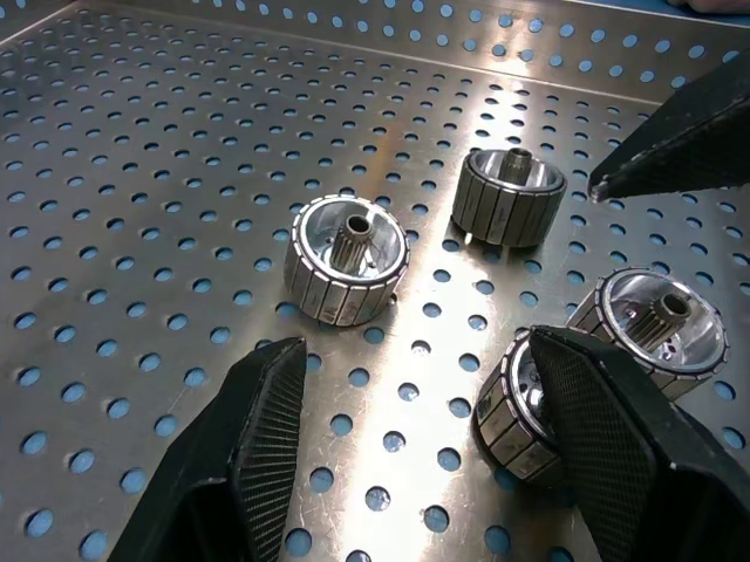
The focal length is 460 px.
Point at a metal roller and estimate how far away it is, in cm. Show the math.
Location: (509, 193)
Edges: (459, 180), (556, 212)
Span in pixels = sqrt((556 - 459)**2 + (212 - 180)**2) = 102 px
True span ~ 3.6 cm
Distance = focal length * true span / span in pixels = 460 * 3.6 / 102 = 16.2 cm
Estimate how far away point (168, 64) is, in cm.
24.9
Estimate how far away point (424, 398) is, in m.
0.132
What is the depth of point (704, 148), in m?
0.076
